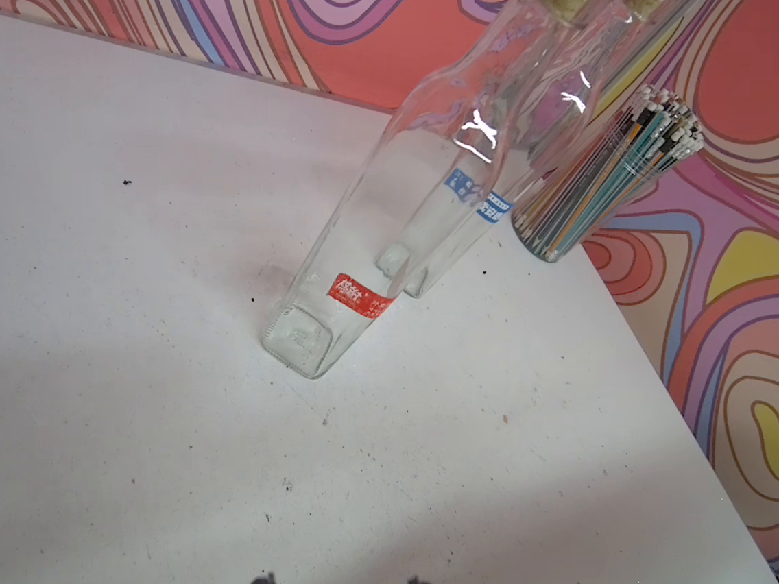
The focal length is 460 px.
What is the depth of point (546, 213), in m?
0.56
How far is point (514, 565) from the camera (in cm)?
34.8
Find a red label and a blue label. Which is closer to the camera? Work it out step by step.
Red label: at (350, 293), depth ≈ 26.3 cm
Blue label: at (464, 187), depth ≈ 20.5 cm
Depths: 20.5 < 26.3
Closer to the camera: blue label
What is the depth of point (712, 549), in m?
0.47
